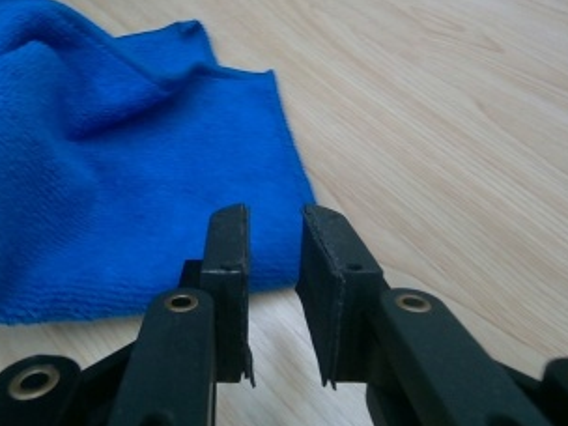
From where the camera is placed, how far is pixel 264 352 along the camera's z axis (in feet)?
0.435

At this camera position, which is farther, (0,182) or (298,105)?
(298,105)

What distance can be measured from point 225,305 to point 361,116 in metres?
0.150

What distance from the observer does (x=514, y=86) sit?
0.224m

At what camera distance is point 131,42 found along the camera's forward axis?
218 millimetres

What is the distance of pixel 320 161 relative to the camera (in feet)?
0.600

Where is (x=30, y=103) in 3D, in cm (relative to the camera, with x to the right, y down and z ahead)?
(-9.2, -4.0, 13.8)

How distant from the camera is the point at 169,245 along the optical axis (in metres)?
0.137

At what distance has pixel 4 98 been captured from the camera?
132 mm

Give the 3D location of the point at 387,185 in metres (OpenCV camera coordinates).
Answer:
(0.043, -0.012, 0.178)

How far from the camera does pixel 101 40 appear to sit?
0.548 feet

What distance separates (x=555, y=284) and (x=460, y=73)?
12.3 cm

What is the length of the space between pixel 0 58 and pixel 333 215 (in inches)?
5.33

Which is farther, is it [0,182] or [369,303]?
[0,182]

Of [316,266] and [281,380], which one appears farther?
[281,380]

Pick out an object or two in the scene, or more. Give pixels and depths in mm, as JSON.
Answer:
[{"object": "blue cloth", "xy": [77, 148], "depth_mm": 159}]

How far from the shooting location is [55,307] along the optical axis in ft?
0.407
